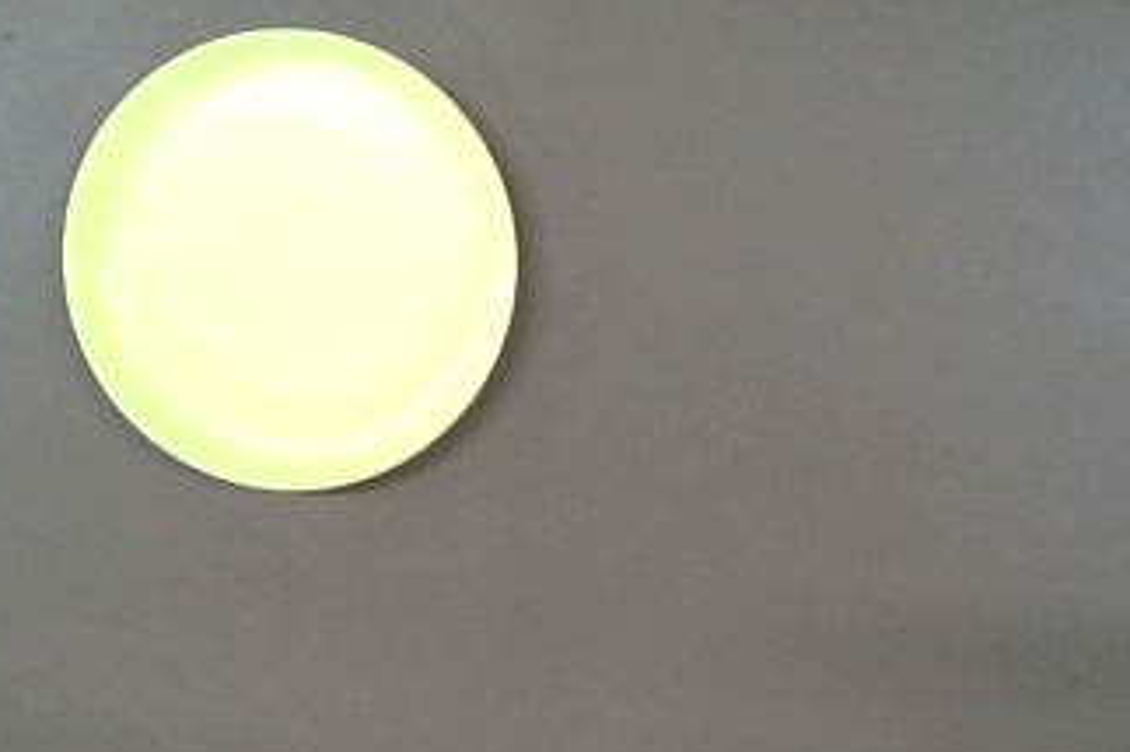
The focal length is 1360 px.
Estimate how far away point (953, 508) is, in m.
0.561
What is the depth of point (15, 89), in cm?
56.1
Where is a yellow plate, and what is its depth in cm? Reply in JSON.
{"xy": [292, 222], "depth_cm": 55.8}
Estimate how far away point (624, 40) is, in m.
0.549
